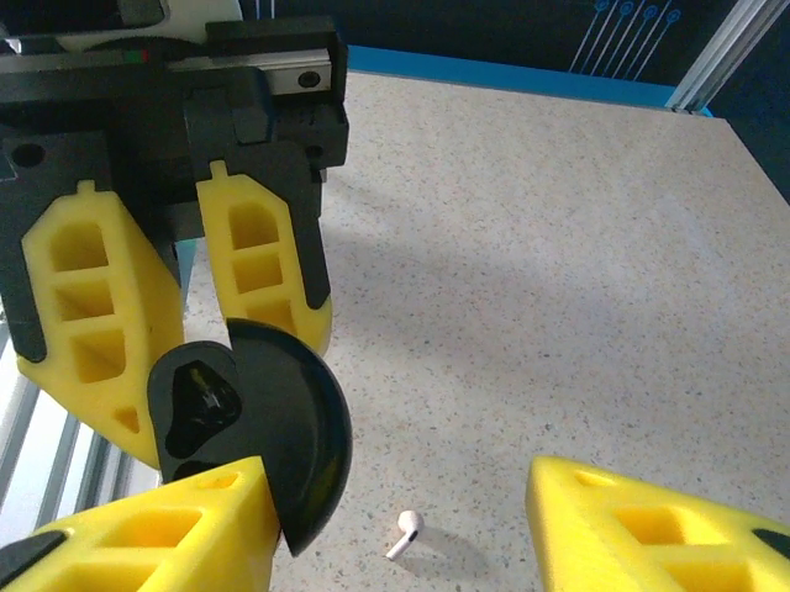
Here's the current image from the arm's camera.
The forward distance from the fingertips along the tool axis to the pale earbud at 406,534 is 13.9 cm.
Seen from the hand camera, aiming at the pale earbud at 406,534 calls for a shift down.
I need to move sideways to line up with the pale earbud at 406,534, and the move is 0.4 cm right.
